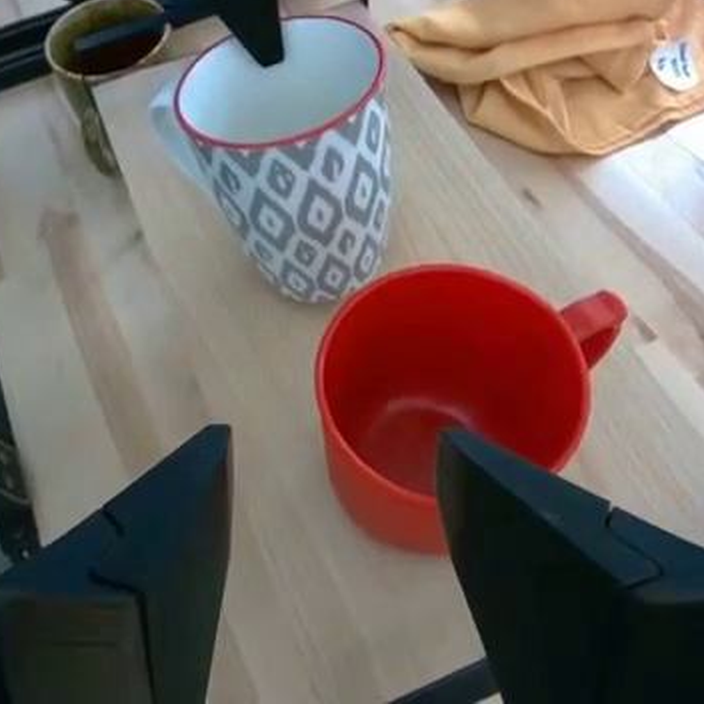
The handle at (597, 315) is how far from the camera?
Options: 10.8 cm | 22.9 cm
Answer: 22.9 cm
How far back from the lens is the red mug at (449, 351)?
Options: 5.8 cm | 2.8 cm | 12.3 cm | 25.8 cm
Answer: 25.8 cm
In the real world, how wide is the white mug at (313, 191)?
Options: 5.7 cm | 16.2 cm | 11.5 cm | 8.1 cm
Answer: 8.1 cm
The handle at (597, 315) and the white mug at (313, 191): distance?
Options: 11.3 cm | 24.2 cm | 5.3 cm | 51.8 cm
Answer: 11.3 cm
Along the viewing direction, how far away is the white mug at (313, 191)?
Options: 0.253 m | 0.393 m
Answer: 0.253 m
